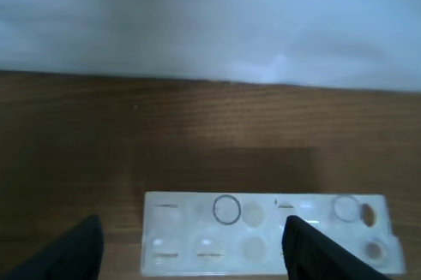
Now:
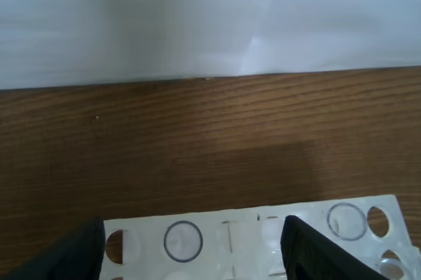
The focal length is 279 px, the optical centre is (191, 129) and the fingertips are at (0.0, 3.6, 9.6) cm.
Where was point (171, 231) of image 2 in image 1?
[218, 200]
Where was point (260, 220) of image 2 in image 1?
[277, 203]
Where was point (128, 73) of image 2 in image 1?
[164, 70]
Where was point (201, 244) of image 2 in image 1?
[240, 212]
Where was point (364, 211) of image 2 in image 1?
[359, 204]
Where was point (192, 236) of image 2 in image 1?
[233, 206]
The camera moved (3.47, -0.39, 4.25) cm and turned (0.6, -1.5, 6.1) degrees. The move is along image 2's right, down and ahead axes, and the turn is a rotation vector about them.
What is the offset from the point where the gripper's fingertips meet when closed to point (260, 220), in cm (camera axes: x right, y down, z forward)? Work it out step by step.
Same point in image 1: (277, 203)
Lens distortion: small
With the camera's turn undone = (277, 203) rotated by (-0.6, 1.5, -6.1) degrees = (293, 197)
Shift in x = 293 - 260 = 33 px
Pixels from centre = 293 - 191 = 102 px
Depth = (focal length × move right - pixels from centre × move ahead) / shift = (279 × 3.47 - 102 × 4.25) / 33 = (968.13 - 433.5) / 33 = 534.63 / 33 = 16.2 cm
Right of the camera = (x - centre x) × depth / focal length = (260 - 191) × 16.2 / 279 = 4.0 cm
Down from the camera = (y - centre y) × depth / focal length = (220 - 129) × 16.2 / 279 = 5.3 cm
From the fingertips = (right, down, depth) - fingertips = (4.0, 5.3, 16.2) - (0.0, 3.6, 9.6) = (4.0, 1.7, 6.6) cm
Between the fingers? no
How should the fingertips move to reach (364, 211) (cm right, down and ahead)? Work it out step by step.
Same point in image 1: (359, 204)
Lens distortion: small
With the camera's turn undone = (359, 204) rotated by (-0.6, 1.5, -6.1) degrees = (377, 189)
Shift in y = 189 - 211 = -22 px
Pixels from centre = 189 - 129 = 60 px
Depth = (focal length × move down - pixels from centre × move ahead) / shift = (279 × (-0.39) - 60 × 4.25) / (-22) = (-108.81 - 255) / (-22) = -363.81 / (-22) = 16.5 cm
Right of the camera ≈ 10.4 cm
Down from the camera ≈ 4.9 cm
From the fingertips = (right, down, depth) - fingertips = (10.4, 4.9, 16.5) - (0.0, 3.6, 9.6) = (10.4, 1.3, 6.9) cm
Between the fingers? no
